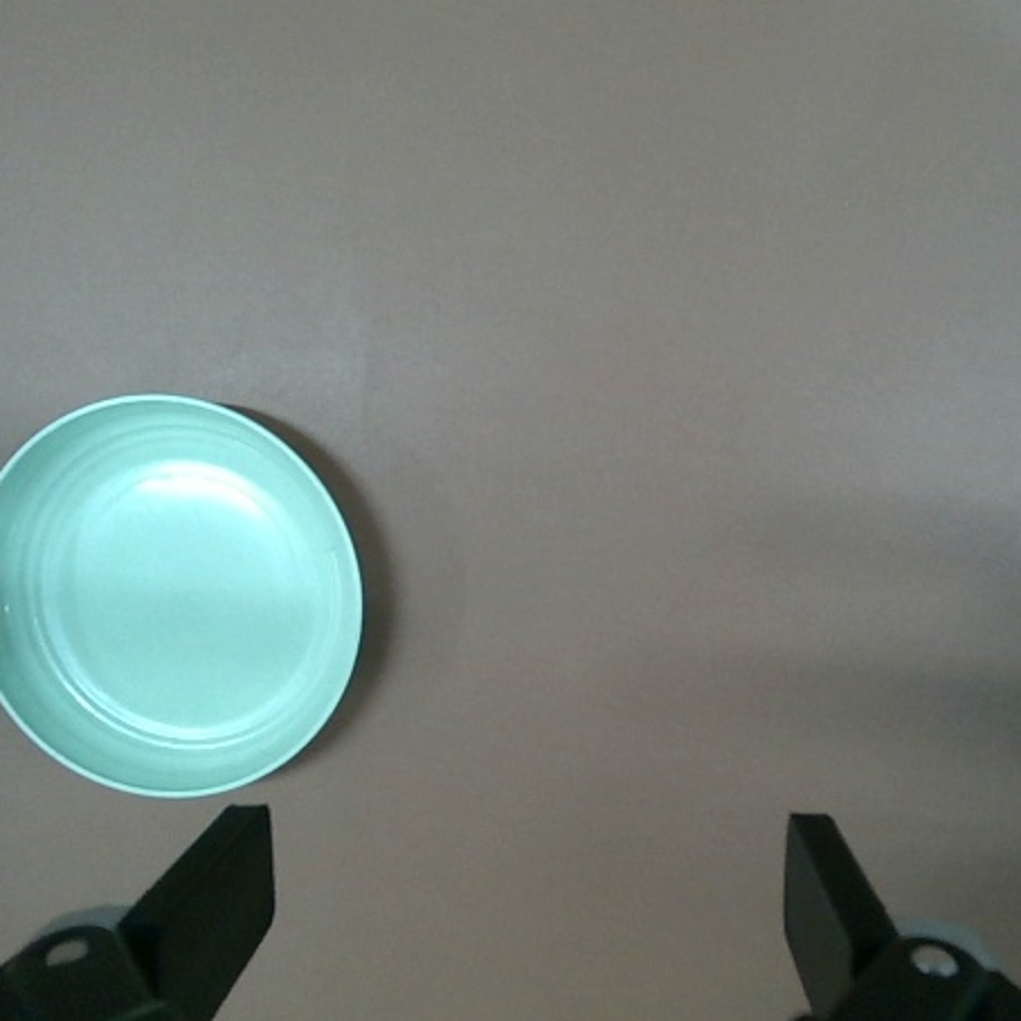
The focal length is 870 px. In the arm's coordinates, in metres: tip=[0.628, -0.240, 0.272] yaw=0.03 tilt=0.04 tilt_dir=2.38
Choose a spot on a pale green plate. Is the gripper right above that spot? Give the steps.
Pale green plate: at (165, 590)
Where the gripper would land: (582, 624)
Error right in the image ≈ -0.212 m
Error up in the image ≈ 0.020 m
Image right, in the arm's axes = (cos(yaw), sin(yaw)) = (cos(0.03), sin(0.03)) = (1.000, 0.030)
Image up, in the arm's axes = (-sin(yaw), cos(yaw)) = (-0.030, 1.000)
Move = error right × image right + error up × image up = -0.212 × (1.000, 0.030) + 0.020 × (-0.030, 1.000) = (-0.213, 0.014) m
Target = tip + move = (0.628, -0.240) + (-0.213, 0.014) = (0.415, -0.226) m
Distance to move = √((-0.213)² + 0.014²) = 0.213 m
Lined up (within 0.02 m)? 0.213 ≥ 0.02, so no
